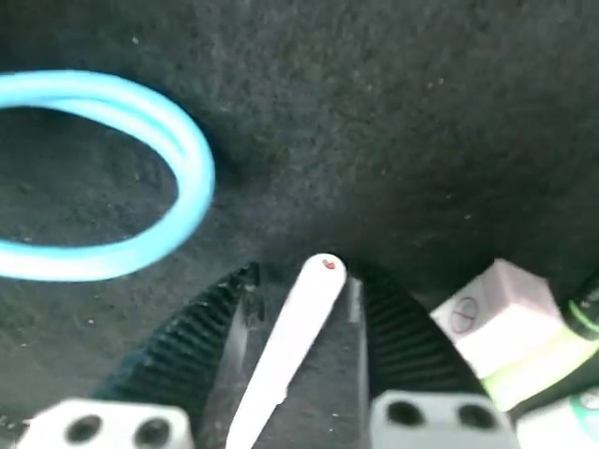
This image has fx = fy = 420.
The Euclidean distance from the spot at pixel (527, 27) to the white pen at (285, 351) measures 11 centimetres.
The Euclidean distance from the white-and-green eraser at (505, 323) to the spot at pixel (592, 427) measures 6 centimetres.
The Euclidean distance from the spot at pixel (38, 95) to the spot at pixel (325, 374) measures 12 centimetres.
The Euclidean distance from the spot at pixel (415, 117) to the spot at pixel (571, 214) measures 4 centimetres.
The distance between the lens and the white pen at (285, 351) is 14 centimetres.
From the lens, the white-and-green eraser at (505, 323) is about 10 centimetres away.
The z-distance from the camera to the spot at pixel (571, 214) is 10 centimetres.
